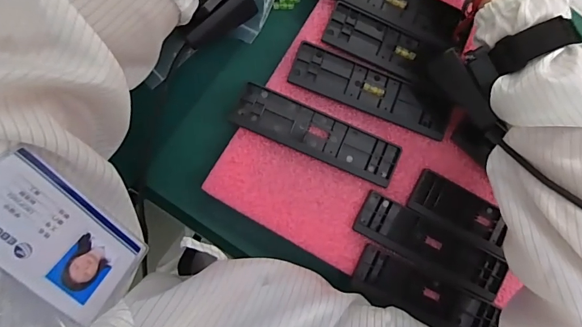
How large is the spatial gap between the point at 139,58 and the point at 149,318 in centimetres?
18.3

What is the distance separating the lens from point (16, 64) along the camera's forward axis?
0.232 metres

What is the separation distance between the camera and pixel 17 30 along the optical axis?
9.35 inches

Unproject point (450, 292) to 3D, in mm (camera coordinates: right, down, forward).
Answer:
(158, 126, 379)

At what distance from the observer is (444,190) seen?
14.65 inches

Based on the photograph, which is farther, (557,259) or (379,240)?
(379,240)

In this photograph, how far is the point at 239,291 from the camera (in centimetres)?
28.1

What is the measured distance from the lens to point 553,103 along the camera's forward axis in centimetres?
24.8

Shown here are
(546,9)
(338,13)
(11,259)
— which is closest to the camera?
(11,259)

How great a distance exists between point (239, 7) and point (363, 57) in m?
0.122

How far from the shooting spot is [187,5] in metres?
0.283

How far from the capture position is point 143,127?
35.6 centimetres

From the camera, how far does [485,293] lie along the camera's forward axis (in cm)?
37.6

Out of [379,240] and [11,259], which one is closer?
[11,259]

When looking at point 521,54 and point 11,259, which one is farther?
point 521,54

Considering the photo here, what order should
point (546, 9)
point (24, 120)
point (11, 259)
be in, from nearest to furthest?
point (11, 259) < point (24, 120) < point (546, 9)

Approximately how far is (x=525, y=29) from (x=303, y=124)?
0.643ft

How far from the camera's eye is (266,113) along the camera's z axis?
0.355m

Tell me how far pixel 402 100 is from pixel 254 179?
6.32 inches

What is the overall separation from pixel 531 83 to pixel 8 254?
1.081ft

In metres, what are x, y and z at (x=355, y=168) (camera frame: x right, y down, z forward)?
(0.062, 0.004, 0.365)

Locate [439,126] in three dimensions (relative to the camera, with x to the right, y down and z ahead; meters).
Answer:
(0.145, -0.036, 0.363)

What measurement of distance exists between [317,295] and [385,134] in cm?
16.3
